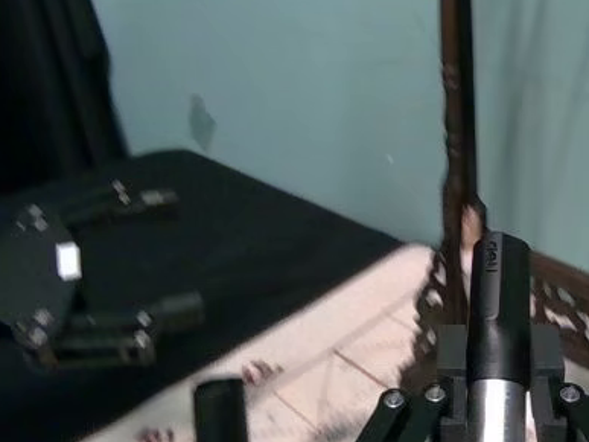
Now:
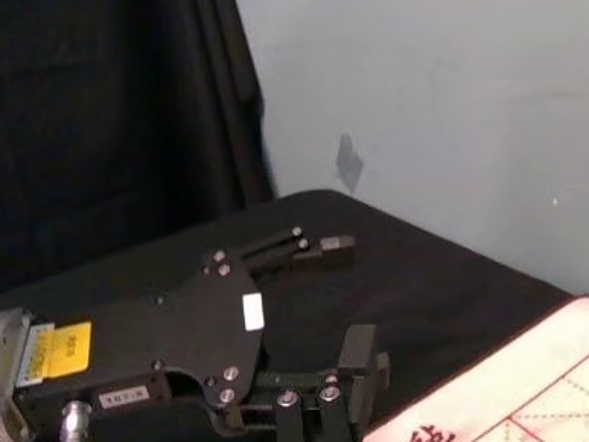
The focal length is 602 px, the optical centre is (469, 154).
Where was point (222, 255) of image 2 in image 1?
[38, 209]
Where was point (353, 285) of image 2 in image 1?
[199, 241]
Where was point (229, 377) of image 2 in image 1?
[42, 321]
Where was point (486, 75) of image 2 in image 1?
[325, 40]
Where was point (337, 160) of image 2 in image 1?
[189, 120]
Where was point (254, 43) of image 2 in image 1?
out of view
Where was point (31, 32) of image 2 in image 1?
out of view
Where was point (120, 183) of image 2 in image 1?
out of view
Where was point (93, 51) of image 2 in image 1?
out of view
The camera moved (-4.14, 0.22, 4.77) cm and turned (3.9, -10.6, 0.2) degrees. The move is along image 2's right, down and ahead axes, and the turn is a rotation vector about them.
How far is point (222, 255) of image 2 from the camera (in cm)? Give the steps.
Same point in image 1: (38, 209)
Lens distortion: too large to triangulate
Depth ≈ 29.2 cm
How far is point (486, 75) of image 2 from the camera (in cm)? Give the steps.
Same point in image 1: (325, 40)
Lens distortion: small
With the camera's turn undone = (325, 40) rotated by (-3.9, 10.6, -0.2) degrees = (440, 85)
Disparity in x = 440 - 486 = -46 px
Pixels from centre = 440 - 469 = -29 px
Depth = (focal length × move right - pixels from centre × move ahead) / disparity = (602 × (-4.14) - (-29) × 4.77) / (-46) = (-2492.28 - (-138.33)) / (-46) = -2353.95 / (-46) = 51.2 cm
